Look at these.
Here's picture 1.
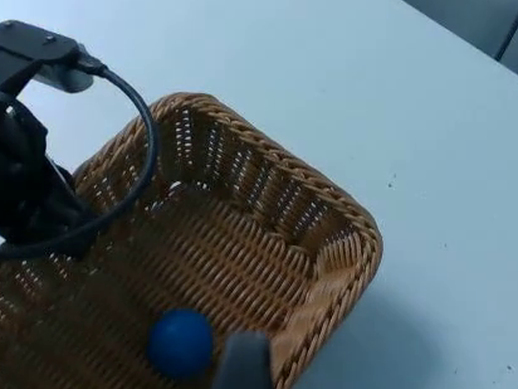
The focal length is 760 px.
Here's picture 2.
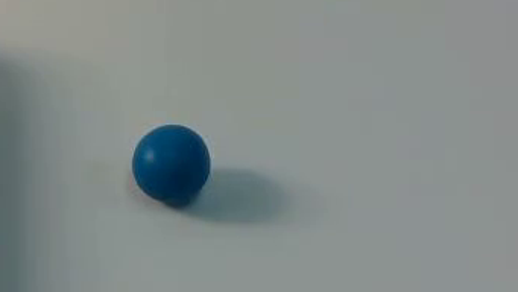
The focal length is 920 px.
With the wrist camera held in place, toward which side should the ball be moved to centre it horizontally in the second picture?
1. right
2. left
1. right
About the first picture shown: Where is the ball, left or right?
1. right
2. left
2. left
